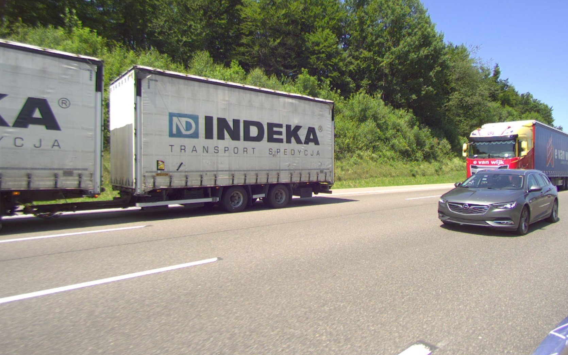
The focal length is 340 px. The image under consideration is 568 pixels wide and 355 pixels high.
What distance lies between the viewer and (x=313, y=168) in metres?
13.0

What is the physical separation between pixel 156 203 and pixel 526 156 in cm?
1757

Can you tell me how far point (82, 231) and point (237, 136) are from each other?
4.98 meters

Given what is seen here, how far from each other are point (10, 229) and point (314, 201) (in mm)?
9871

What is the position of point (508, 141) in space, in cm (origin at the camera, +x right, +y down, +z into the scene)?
(1255, -191, 1858)

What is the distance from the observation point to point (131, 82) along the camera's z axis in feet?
34.5

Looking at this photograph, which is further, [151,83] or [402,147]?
[402,147]

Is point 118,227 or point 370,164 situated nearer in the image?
point 118,227

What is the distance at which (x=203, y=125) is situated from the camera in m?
10.0

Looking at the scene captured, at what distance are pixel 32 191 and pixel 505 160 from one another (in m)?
19.1

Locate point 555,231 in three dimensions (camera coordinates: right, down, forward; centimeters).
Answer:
(636, 121, 785)

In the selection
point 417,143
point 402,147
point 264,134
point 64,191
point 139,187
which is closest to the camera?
point 64,191

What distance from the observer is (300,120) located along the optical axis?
491 inches

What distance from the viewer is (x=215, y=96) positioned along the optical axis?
1027 centimetres

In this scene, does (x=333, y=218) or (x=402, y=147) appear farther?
(x=402, y=147)

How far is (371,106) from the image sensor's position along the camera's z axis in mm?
38035

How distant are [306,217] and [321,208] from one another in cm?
223

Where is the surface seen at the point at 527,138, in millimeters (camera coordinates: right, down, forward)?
(12383, -1891, 16950)

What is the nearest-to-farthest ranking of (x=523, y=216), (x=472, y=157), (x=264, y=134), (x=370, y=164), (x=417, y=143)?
1. (x=523, y=216)
2. (x=264, y=134)
3. (x=472, y=157)
4. (x=370, y=164)
5. (x=417, y=143)

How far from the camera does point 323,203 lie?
13.5 metres

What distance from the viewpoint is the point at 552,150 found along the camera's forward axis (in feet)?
66.4

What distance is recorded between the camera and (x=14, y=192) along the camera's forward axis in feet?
26.1

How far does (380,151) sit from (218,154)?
27.8m
